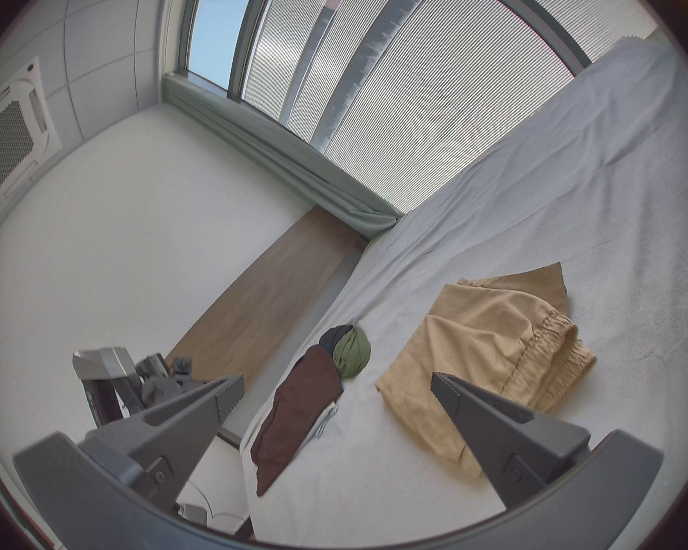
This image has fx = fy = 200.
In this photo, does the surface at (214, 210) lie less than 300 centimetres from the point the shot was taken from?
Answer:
yes
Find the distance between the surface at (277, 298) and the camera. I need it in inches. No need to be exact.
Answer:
Its depth is about 41 inches.
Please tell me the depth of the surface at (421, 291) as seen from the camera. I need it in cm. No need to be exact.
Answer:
It's roughly 47 centimetres from the lens.
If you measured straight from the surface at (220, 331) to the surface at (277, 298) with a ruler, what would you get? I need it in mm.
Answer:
I'd say 336 millimetres.
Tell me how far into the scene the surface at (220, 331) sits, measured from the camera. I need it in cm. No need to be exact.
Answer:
The surface at (220, 331) sits about 86 centimetres away.
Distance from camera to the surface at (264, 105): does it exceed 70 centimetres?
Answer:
yes
